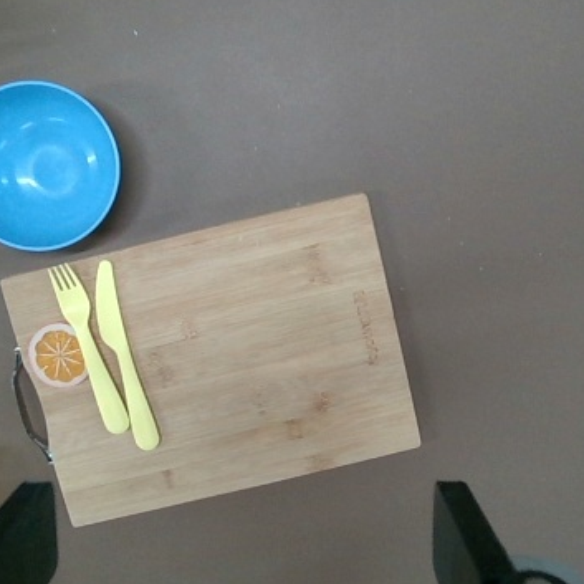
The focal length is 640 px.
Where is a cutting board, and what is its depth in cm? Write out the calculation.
Position in the image: (260, 320)
Edges: (40, 401), (393, 320)
Apparent span = sqrt((393 - 40)**2 + (401 - 320)**2) = 362 px
Physical span ~ 32.2 cm
Depth = focal length * physical span / apparent span = 640 * 32.2 / 362 = 56.9 cm
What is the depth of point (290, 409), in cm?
57.6
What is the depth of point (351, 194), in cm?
56.8
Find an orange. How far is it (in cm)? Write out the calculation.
Position in the image: (55, 354)
Edges: (44, 328), (65, 385)
Apparent span = sqrt((65 - 44)**2 + (385 - 328)**2) = 61 px
Physical span ~ 5.4 cm
Depth = focal length * physical span / apparent span = 640 * 5.4 / 61 = 56.7 cm
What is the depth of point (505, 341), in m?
0.586
